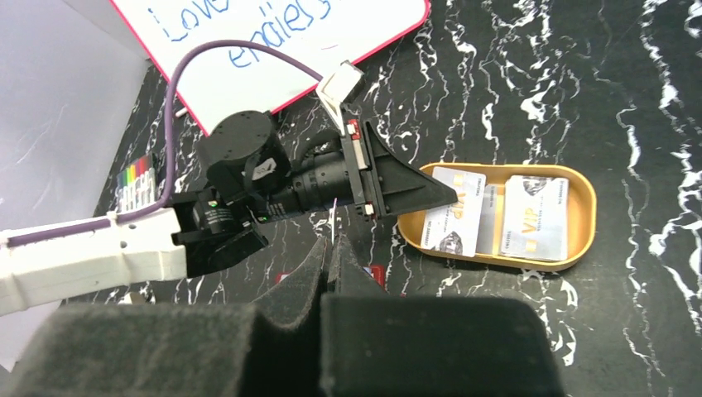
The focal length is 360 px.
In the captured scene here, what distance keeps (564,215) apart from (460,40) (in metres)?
0.298

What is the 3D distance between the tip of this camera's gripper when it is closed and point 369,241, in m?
0.317

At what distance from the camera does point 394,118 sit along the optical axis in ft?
1.684

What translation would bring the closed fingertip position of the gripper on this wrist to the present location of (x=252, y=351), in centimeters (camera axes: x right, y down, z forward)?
(-0.3, -0.2, -11.2)

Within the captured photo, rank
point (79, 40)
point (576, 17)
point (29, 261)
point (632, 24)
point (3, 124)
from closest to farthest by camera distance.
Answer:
point (29, 261)
point (632, 24)
point (576, 17)
point (3, 124)
point (79, 40)

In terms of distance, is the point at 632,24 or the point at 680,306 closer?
the point at 680,306

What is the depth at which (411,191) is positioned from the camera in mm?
362

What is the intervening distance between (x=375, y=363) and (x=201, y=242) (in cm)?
32.6

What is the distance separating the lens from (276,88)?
57.8 cm

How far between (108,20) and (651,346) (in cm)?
110.4

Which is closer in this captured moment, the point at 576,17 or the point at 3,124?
the point at 576,17

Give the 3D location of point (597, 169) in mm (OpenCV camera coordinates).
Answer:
(259, -34, 375)

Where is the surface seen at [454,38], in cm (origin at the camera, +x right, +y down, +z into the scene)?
(14.8, -23.8, 51.7)

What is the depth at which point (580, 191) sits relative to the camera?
13.63 inches

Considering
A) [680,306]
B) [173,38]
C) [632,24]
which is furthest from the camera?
[173,38]

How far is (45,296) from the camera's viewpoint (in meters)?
0.286

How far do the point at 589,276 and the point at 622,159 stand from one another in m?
0.129

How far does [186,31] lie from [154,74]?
39.7 centimetres

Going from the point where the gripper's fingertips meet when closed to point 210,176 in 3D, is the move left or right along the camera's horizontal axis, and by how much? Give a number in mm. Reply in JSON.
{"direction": "left", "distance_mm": 109}

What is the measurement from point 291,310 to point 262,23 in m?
0.564

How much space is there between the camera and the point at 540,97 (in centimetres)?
43.1

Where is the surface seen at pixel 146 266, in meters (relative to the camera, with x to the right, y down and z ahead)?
(-0.179, 0.056, 0.311)

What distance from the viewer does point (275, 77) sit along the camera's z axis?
571 mm

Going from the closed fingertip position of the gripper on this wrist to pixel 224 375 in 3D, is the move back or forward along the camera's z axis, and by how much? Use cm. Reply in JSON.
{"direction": "back", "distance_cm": 11.9}

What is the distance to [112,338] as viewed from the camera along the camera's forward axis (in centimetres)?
3.1

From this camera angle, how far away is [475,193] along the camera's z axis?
0.368 m
